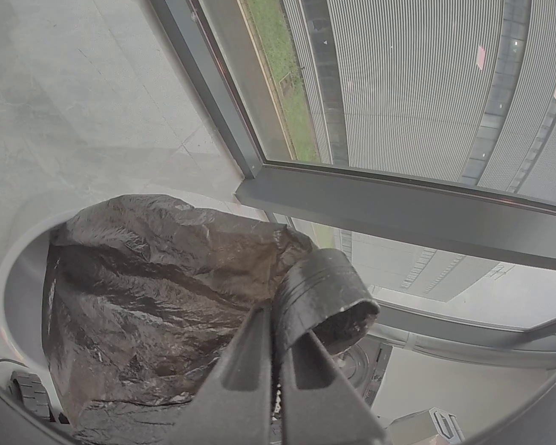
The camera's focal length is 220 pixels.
pixel 378,176 ↔ pixel 79,152 distance (millimeters) = 733
camera-nearest of pixel 162,73 and pixel 309,135 = pixel 162,73
pixel 79,152 distance from viewpoint (millimeters) = 303
Euclidean distance pixel 142,16 to pixel 141,120 (millimeters) = 234
